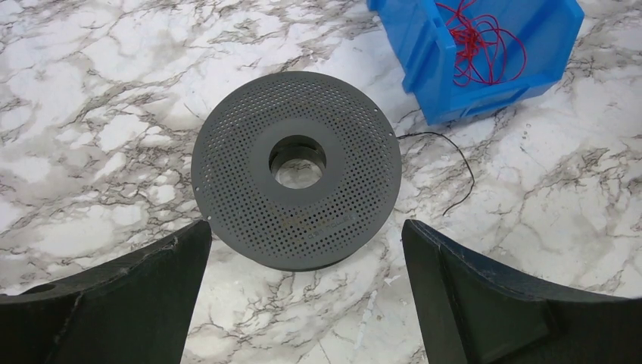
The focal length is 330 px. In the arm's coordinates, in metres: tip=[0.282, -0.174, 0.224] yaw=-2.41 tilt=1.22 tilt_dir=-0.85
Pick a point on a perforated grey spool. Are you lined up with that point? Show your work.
Perforated grey spool: at (295, 171)
Going straight down, the gripper lands at: (307, 263)
Error right in the picture ≈ -0.014 m
Error up in the picture ≈ 0.111 m
Picture right, in the arm's axes = (cos(yaw), sin(yaw)) = (cos(-2.41), sin(-2.41)) = (-0.744, -0.668)
Picture up, in the arm's axes = (-sin(yaw), cos(yaw)) = (0.668, -0.744)
Move = error right × picture right + error up × picture up = -0.014 × (-0.744, -0.668) + 0.111 × (0.668, -0.744) = (0.085, -0.073) m
Goal = tip + move = (0.282, -0.174) + (0.085, -0.073) = (0.367, -0.247) m
Distance to move = √(0.085² + (-0.073)²) = 0.112 m
Lined up (within 0.02 m)? 0.112 ≥ 0.02, so no
